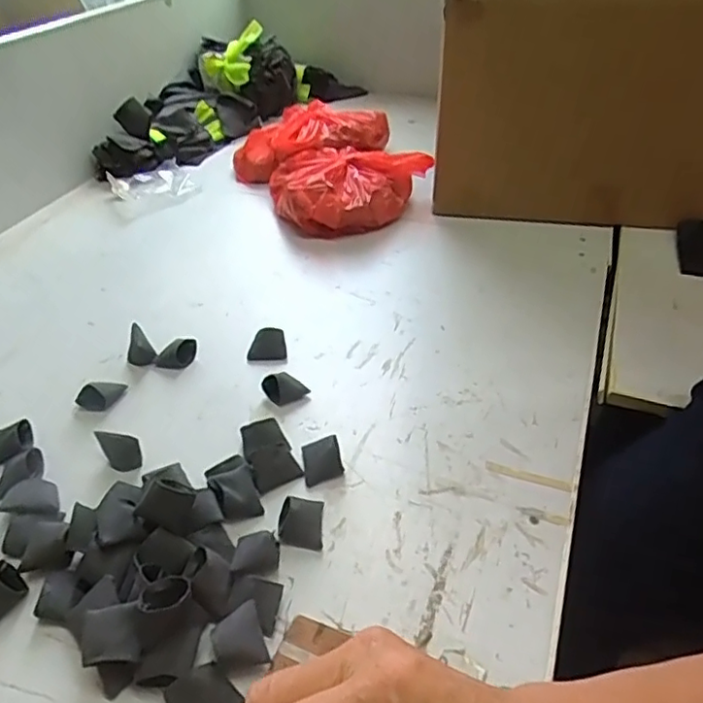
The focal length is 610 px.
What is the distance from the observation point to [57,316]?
75.7 centimetres

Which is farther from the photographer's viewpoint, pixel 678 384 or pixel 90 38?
pixel 90 38

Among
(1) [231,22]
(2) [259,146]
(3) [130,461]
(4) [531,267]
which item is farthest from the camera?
(1) [231,22]

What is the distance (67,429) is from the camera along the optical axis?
611mm

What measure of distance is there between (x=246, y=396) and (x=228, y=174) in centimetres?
56.1

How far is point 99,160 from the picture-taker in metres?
1.04

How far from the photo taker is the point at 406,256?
82.9cm

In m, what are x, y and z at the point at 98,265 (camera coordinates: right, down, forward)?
(-0.352, -0.120, 0.845)

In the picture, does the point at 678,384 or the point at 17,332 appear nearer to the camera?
the point at 678,384

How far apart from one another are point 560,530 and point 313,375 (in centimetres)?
29.3

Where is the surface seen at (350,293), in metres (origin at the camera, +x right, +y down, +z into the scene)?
(-0.002, -0.075, 0.786)

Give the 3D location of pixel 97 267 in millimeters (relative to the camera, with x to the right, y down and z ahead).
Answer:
(-353, -117, 843)

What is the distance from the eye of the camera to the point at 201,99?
1.18 metres

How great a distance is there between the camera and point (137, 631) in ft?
1.35

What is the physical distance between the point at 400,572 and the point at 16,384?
0.47 m

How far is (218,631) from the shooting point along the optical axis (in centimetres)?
42.0

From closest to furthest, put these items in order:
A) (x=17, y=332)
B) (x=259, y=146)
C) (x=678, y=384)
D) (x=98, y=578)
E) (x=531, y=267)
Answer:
1. (x=98, y=578)
2. (x=678, y=384)
3. (x=17, y=332)
4. (x=531, y=267)
5. (x=259, y=146)

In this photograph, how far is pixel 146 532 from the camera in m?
0.49

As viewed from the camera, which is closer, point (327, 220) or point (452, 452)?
point (452, 452)

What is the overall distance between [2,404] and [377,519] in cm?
41.6

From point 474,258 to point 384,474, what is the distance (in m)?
0.38

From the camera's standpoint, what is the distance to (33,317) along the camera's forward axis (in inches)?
29.79

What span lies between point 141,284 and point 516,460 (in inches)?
20.71
